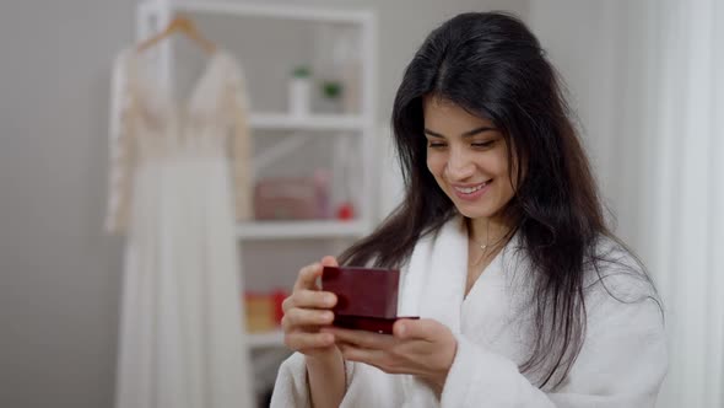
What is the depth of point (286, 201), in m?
2.467
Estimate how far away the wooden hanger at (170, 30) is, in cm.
218.4
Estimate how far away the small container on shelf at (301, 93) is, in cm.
243.6
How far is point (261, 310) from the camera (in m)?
2.480
